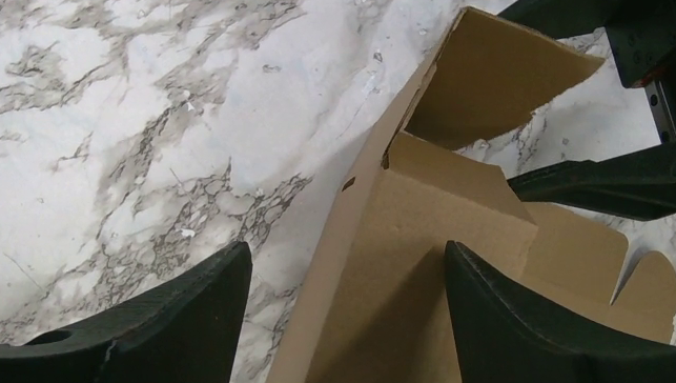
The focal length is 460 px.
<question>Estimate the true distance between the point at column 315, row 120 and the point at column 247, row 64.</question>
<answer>around 0.061 meters</answer>
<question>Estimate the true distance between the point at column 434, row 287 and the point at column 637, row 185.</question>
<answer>around 0.111 meters</answer>
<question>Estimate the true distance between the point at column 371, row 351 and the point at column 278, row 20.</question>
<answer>around 0.259 meters</answer>
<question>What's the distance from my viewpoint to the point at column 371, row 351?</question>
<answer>around 0.146 meters</answer>
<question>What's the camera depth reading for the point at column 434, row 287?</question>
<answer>around 0.149 meters</answer>
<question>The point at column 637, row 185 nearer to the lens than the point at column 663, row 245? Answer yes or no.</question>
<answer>yes</answer>
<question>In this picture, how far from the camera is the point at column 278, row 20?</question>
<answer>around 0.331 meters</answer>
